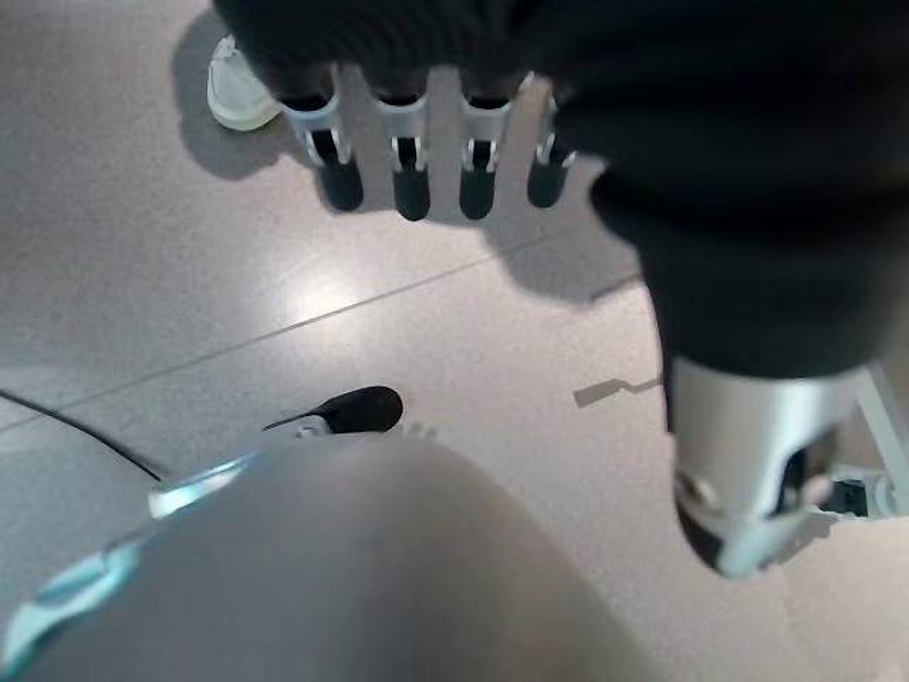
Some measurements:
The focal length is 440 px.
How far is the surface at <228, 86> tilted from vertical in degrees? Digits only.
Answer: 67
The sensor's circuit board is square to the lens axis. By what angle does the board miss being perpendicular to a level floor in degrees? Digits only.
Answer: 73
